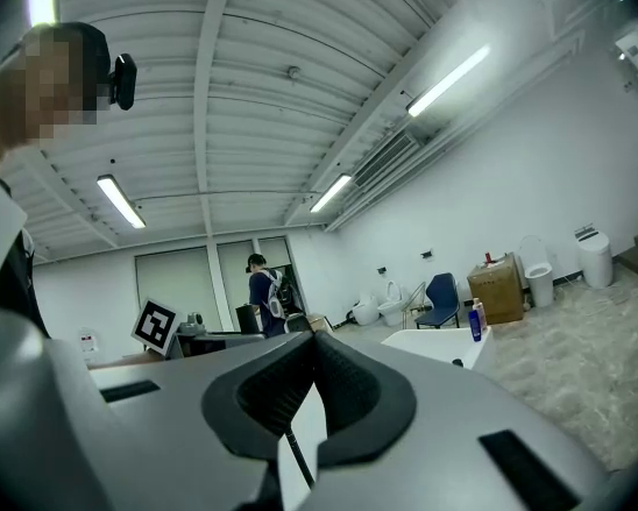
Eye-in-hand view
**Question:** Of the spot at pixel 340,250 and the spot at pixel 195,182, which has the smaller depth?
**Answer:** The spot at pixel 195,182.

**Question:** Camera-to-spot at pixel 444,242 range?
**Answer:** 259 cm.

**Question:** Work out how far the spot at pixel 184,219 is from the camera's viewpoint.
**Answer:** 267 cm.

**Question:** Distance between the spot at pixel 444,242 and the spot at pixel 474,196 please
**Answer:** 89 cm.

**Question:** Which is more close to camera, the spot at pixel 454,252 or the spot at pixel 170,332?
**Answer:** The spot at pixel 170,332.

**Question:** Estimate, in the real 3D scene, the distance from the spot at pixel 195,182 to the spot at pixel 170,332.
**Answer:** 258 cm.

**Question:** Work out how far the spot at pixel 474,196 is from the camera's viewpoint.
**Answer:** 203 cm.

